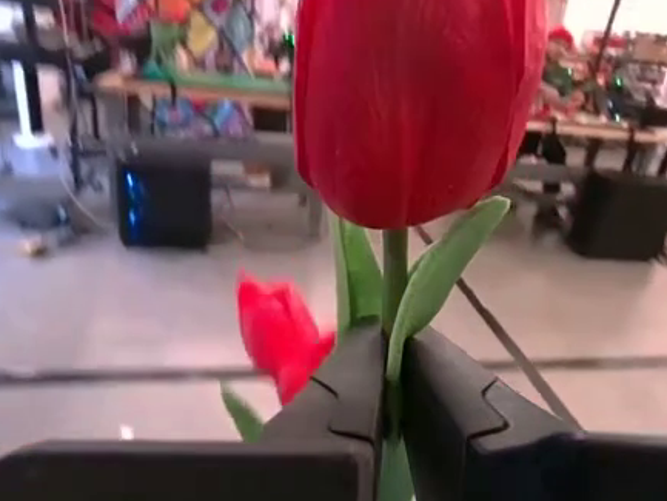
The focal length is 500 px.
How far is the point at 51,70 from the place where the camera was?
9.216ft

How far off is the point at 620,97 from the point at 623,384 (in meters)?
2.392

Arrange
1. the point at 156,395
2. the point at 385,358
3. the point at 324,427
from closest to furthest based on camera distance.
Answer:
the point at 324,427, the point at 385,358, the point at 156,395

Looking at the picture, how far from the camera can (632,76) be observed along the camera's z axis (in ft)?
12.179

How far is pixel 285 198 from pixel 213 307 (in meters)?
1.301

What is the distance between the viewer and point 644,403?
6.785 feet

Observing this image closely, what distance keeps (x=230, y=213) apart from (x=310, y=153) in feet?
10.690

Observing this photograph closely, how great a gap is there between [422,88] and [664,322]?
327.5cm

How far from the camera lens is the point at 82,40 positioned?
9.702 feet

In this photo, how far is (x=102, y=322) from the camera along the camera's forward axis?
214.8cm

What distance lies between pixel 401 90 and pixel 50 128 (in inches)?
183.18

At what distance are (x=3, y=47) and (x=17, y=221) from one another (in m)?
0.954

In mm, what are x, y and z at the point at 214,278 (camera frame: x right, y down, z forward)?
(-611, 144, 2596)

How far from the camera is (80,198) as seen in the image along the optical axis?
3.196 m

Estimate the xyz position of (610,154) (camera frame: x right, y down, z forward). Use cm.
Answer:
(222.1, -76.4, 391.9)

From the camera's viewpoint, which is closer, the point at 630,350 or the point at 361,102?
the point at 361,102

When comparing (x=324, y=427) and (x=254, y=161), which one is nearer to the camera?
(x=324, y=427)

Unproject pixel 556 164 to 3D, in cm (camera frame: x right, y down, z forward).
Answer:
(165.6, -63.9, 364.7)

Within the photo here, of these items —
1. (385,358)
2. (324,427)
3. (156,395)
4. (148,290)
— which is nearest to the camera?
(324,427)

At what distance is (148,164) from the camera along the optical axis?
259.9 centimetres

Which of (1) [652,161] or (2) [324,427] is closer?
(2) [324,427]

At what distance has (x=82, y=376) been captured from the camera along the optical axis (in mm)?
1839

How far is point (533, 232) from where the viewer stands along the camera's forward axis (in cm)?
378.4
